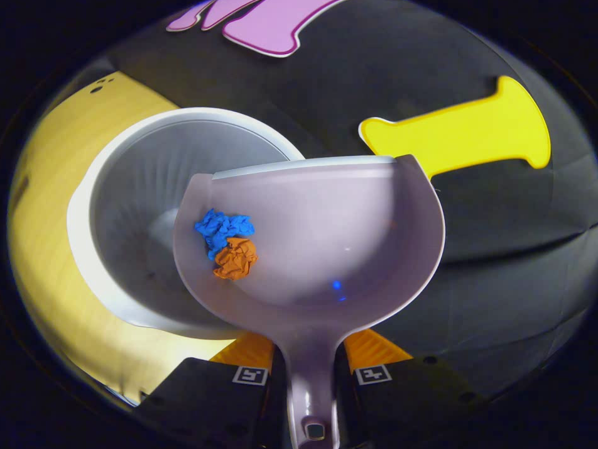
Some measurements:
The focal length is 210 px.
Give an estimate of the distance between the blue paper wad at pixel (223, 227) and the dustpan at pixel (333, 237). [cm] 9.3 centimeters
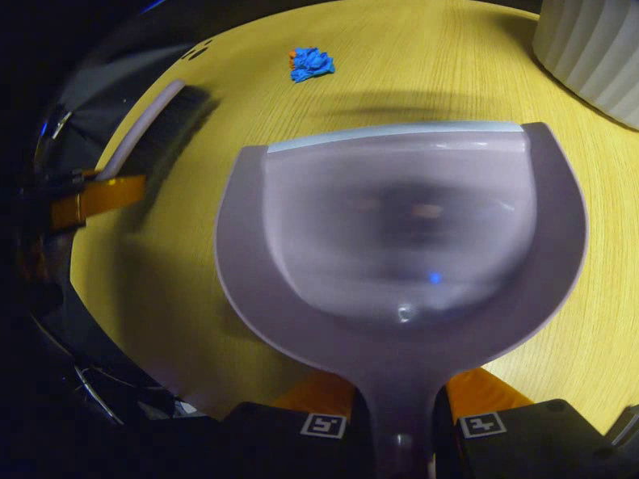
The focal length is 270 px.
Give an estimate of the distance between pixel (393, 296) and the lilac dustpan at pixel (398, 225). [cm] 5.0 centimeters
